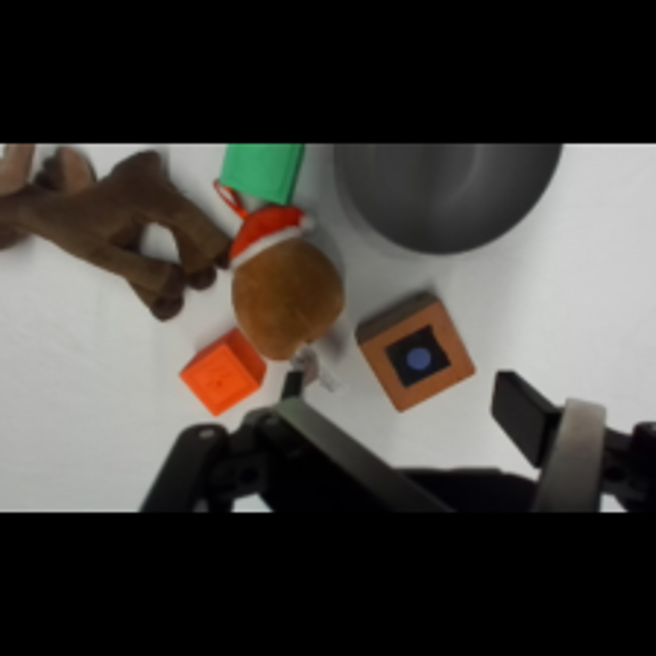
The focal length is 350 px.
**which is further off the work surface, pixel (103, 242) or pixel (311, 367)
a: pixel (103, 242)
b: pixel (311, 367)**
b

